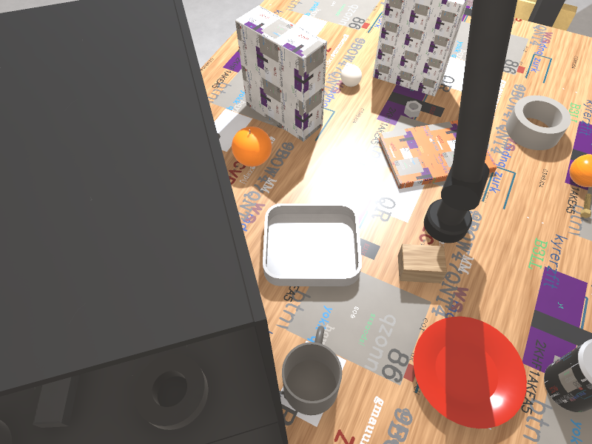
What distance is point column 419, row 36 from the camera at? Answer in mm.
931
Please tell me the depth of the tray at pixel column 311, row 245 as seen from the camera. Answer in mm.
816
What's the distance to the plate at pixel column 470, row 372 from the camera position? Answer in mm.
691
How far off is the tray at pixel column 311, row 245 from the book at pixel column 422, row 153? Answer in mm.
301
